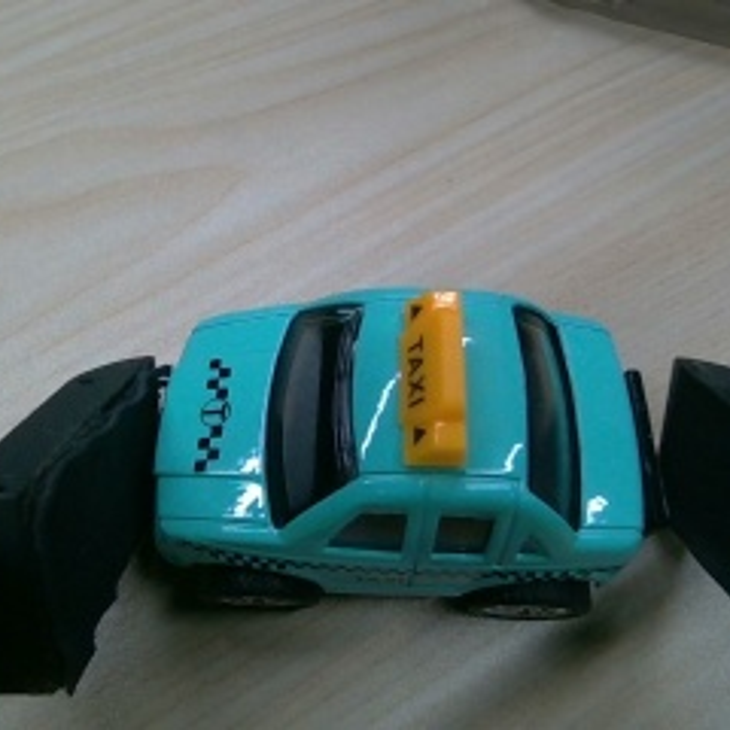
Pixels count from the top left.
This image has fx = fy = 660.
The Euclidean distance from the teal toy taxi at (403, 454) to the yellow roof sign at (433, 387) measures 0.3 inches.
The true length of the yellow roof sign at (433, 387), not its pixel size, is 0.7 inches.
